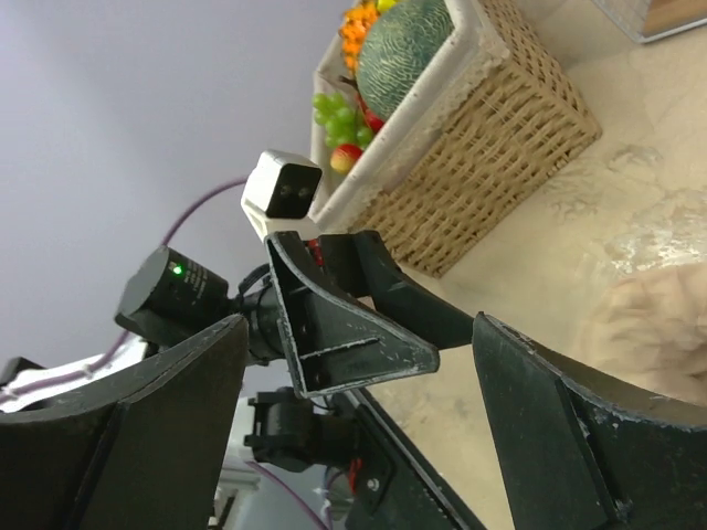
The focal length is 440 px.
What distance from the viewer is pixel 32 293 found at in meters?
0.653

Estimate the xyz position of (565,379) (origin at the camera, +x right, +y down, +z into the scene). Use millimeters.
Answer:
(41, 22, 88)

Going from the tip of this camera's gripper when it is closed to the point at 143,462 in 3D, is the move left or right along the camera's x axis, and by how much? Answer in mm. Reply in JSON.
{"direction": "left", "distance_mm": 39}

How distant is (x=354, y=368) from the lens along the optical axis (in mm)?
244

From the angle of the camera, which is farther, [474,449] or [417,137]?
[474,449]

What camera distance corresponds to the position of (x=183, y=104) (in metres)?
0.672

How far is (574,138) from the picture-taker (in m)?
0.399

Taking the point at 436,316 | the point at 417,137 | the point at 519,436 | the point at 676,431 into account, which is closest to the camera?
the point at 676,431

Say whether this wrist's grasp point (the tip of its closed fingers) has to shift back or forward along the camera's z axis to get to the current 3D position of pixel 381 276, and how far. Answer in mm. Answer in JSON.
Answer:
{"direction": "forward", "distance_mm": 166}

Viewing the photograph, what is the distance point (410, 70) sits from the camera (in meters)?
0.371

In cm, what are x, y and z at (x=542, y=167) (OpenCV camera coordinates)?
(17.7, -10.3, 42.4)

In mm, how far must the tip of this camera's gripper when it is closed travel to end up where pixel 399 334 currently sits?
85

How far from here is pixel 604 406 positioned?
7.1 cm

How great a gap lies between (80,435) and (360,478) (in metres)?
0.541

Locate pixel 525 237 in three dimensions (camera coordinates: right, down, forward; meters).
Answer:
(0.166, -0.034, 0.442)

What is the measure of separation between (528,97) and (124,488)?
0.391m

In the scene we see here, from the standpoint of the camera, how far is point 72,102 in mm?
618

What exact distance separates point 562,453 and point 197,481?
83 mm

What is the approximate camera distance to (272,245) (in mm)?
261

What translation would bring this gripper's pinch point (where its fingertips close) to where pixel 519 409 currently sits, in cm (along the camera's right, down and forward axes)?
(4.0, 1.5, -4.5)

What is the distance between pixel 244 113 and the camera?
0.707 metres

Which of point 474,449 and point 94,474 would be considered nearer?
point 94,474

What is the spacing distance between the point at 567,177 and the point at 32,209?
2.340ft

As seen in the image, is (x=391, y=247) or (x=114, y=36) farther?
(x=114, y=36)

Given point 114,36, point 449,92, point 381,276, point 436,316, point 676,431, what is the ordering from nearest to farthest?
1. point 676,431
2. point 436,316
3. point 381,276
4. point 449,92
5. point 114,36

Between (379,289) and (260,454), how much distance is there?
0.300 m

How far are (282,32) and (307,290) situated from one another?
0.607 m
